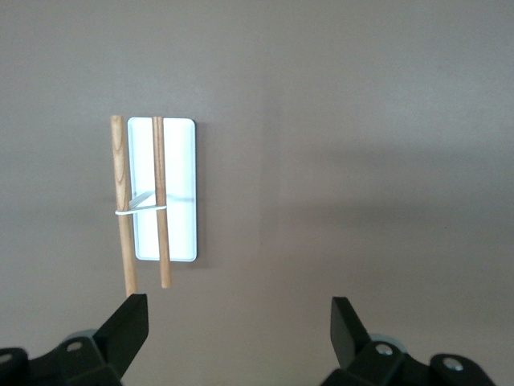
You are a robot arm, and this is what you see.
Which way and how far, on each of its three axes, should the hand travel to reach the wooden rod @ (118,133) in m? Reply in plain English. Seen from the gripper's frame, the fingertips reach the wooden rod @ (118,133) by moving 0.161 meters left, 0.120 meters up and 0.223 meters forward.
